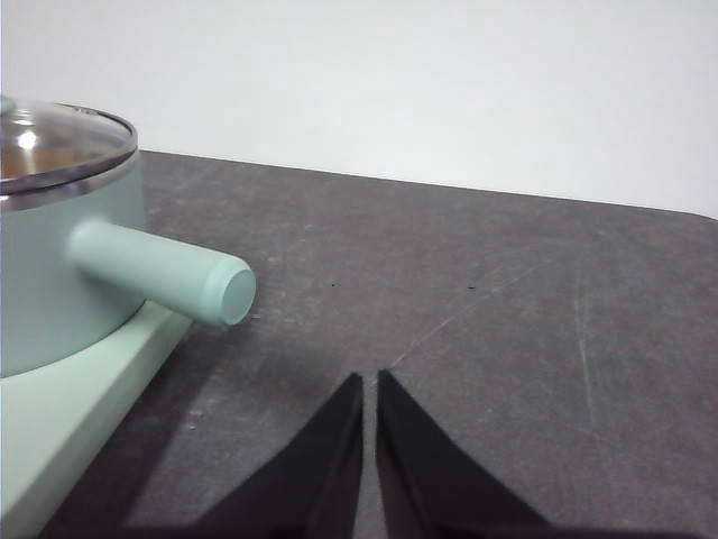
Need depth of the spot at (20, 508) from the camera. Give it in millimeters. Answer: 183 millimeters
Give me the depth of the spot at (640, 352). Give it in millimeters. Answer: 401 millimeters
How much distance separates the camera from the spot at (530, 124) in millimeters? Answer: 677 millimeters
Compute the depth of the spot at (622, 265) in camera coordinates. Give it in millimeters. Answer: 541 millimeters
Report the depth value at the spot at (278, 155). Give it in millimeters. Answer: 730 millimeters
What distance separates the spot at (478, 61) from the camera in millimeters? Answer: 647 millimeters
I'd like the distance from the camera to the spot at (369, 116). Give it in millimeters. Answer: 692 millimeters
